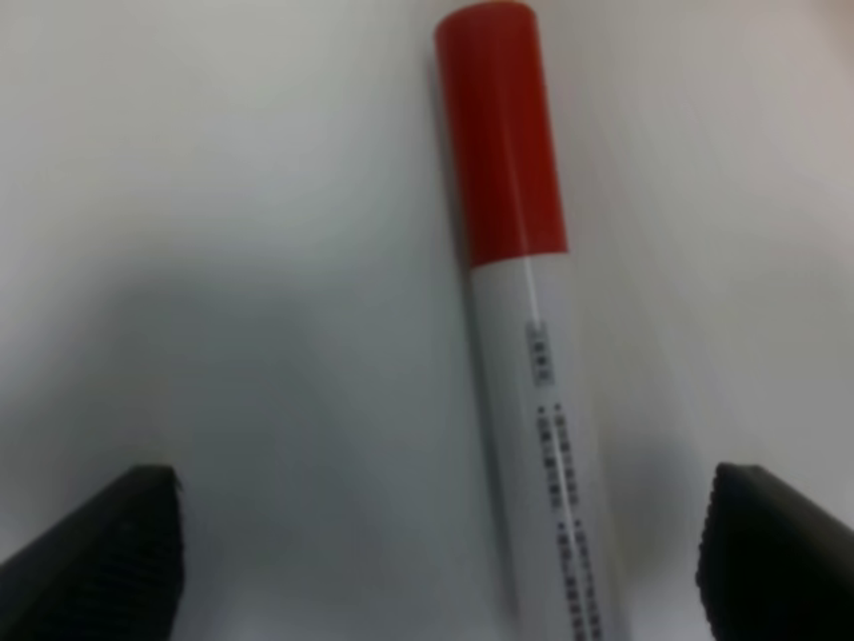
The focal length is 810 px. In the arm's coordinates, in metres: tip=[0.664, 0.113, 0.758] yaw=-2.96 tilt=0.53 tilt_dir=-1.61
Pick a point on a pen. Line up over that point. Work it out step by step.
Pen: at (531, 347)
Spot straight below the gripper: (435, 515)
Gap right in the picture: about 0.011 m
Gap up in the picture: about 0.025 m
Picture right, in the arm's axes = (cos(yaw), sin(yaw)) = (cos(-2.96), sin(-2.96)) = (-0.984, -0.181)
Picture up, in the arm's axes = (-sin(yaw), cos(yaw)) = (0.181, -0.984)
Move = gap right * picture right + gap up * picture up = 0.011 * (-0.984, -0.181) + 0.025 * (0.181, -0.984) = (-0.006, -0.027) m
Goal = tip + move = (0.664, 0.113) + (-0.006, -0.027) = (0.658, 0.086) m
Length of the move = sqrt((-0.006)^2 + (-0.027)^2) = 0.028 m
Already lined up (within 0.02 m)? 0.028 >= 0.02, so no
